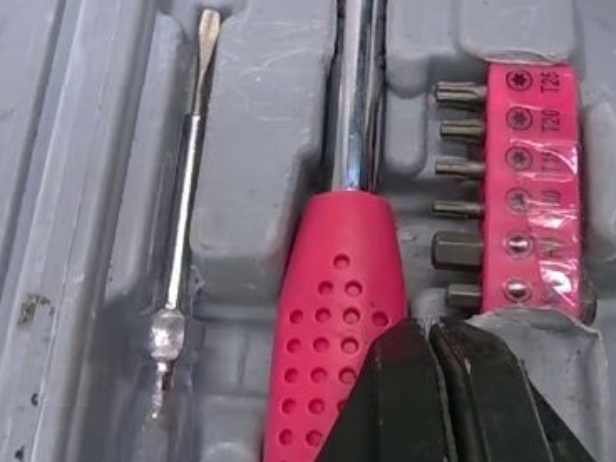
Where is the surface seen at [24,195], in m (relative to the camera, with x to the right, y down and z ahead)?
(-0.048, -0.006, 0.116)

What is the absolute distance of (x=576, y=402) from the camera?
97 millimetres

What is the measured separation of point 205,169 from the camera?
0.117 m

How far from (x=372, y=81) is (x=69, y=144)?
54 mm

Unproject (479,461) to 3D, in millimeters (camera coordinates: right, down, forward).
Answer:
(17, 22, 62)

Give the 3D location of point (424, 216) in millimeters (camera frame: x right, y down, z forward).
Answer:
(21, -2, 118)

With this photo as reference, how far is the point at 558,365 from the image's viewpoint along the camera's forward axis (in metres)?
0.099

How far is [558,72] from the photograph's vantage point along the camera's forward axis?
11.5cm

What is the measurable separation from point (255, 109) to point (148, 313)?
0.131 feet

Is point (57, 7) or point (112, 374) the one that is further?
point (57, 7)

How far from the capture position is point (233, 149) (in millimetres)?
118

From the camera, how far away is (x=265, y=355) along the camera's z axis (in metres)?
0.111

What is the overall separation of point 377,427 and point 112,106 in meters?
0.076

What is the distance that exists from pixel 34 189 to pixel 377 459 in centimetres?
7.9

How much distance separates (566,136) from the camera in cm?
11.1

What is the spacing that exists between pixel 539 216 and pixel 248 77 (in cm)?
5.7

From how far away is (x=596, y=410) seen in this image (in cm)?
9.6

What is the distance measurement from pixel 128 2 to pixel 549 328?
94 mm

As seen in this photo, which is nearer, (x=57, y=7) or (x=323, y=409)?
(x=323, y=409)

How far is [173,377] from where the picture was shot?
10.9cm
